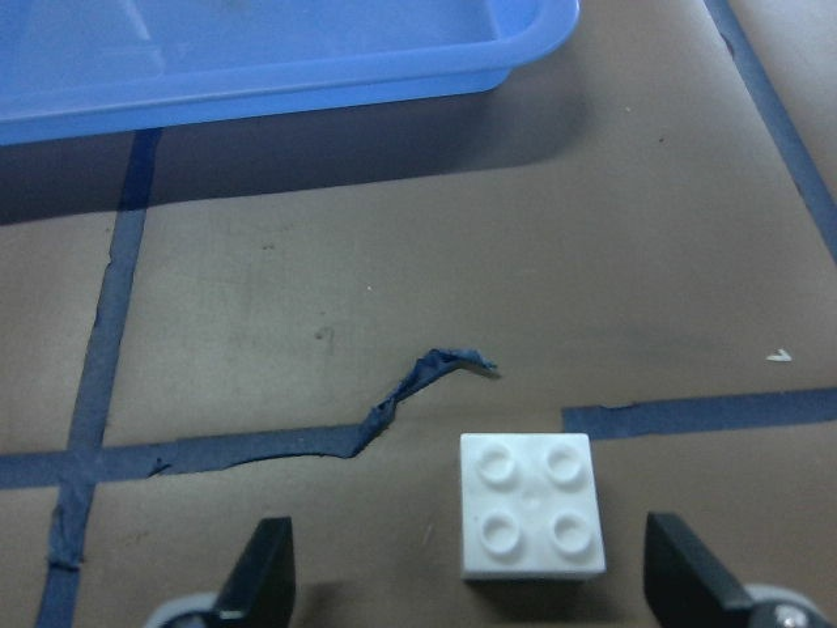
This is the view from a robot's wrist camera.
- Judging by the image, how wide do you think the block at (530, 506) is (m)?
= 0.031
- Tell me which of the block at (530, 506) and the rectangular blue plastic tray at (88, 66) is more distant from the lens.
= rectangular blue plastic tray
